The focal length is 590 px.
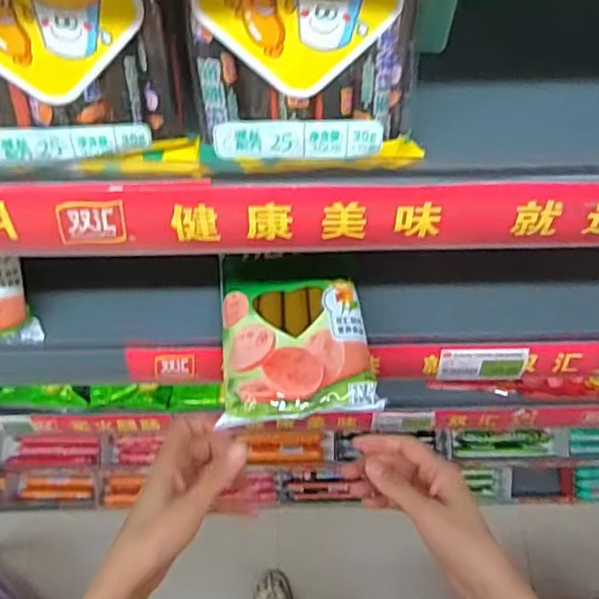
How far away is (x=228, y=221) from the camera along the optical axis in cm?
32.5

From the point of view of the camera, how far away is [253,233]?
0.330 m

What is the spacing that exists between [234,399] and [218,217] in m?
0.180

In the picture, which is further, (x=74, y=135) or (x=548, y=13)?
(x=548, y=13)

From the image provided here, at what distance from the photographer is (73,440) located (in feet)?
3.203

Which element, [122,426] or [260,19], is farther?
[122,426]

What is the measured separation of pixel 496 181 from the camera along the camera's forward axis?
0.311 m

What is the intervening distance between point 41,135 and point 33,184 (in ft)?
0.092

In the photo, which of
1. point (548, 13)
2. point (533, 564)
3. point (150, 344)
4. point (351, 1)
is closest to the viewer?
point (351, 1)

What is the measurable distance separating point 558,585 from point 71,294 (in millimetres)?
1226

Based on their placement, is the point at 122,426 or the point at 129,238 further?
the point at 122,426

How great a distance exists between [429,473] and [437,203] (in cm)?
24.0

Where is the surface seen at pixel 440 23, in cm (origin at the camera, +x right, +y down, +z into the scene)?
(7.8, -15.3, 32.8)

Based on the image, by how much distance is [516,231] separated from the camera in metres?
0.330

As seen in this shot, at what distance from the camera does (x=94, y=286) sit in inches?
21.48

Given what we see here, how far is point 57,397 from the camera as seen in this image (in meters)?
0.728

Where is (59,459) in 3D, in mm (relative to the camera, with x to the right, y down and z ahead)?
(-405, 270, 1002)

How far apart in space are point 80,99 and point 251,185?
0.092 metres

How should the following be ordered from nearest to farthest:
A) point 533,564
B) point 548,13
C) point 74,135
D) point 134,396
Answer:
point 74,135
point 548,13
point 134,396
point 533,564

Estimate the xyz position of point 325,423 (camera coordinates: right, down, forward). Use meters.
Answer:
(0.033, 0.158, 0.753)

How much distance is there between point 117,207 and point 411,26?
0.174 m

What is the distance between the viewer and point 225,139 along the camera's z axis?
29.3 cm

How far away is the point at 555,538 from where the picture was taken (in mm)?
1294
